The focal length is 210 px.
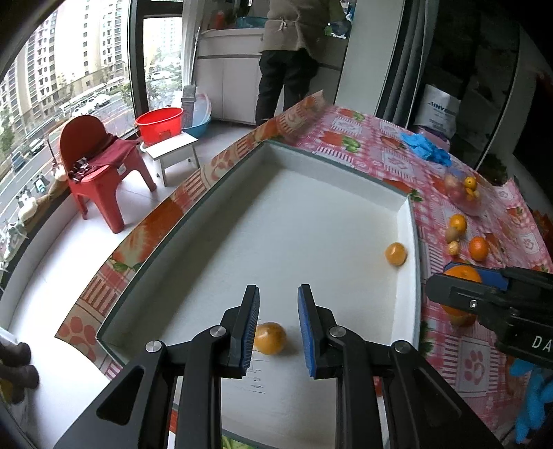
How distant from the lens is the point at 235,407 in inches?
4.24

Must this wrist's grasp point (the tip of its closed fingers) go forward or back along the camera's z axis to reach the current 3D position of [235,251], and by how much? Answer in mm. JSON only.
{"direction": "forward", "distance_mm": 58}

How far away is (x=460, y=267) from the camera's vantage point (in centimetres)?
12.0

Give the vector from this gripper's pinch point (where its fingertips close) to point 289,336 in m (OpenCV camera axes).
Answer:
(0.008, 0.040, 0.016)

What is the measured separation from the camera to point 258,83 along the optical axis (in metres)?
1.225

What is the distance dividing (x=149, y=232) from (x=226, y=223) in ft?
0.253

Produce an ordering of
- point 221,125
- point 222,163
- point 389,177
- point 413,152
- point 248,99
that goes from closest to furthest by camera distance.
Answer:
point 222,163 < point 389,177 < point 413,152 < point 248,99 < point 221,125

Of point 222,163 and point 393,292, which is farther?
point 222,163

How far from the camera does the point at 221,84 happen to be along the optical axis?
4.223 feet

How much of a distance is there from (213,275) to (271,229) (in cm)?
7.5

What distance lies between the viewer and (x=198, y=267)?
0.173 metres

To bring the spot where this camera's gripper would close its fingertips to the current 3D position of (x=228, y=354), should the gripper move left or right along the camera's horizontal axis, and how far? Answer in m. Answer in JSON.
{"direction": "left", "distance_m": 0.020}

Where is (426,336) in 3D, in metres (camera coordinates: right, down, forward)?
(0.144, 0.098, 0.154)

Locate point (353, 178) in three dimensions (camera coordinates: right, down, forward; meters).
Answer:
(0.095, -0.075, 0.256)

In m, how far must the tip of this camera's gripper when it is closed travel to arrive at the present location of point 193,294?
0.074

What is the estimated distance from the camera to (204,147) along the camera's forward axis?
1.320m

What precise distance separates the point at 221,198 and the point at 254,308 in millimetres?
143

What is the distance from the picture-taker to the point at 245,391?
0.381ft

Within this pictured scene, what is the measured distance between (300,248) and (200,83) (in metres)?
1.780

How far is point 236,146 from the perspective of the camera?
25.3cm

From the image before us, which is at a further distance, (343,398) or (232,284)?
(232,284)

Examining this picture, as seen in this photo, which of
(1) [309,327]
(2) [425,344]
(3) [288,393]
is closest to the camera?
(1) [309,327]

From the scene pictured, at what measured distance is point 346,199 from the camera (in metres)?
0.259

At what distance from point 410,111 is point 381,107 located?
182 millimetres

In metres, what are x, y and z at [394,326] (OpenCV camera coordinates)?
(0.102, 0.079, 0.157)

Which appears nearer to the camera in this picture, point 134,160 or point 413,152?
point 413,152

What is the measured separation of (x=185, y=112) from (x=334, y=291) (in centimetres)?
165.5
